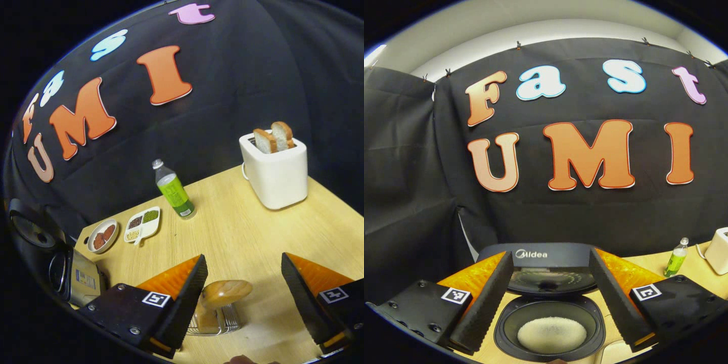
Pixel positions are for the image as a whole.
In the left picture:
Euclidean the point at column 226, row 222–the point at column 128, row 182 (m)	0.50
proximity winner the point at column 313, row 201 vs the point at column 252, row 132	point at column 313, row 201
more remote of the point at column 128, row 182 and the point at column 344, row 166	point at column 128, row 182
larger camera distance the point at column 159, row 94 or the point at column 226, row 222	point at column 159, row 94
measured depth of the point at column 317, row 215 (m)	0.25
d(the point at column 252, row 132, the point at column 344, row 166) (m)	0.43
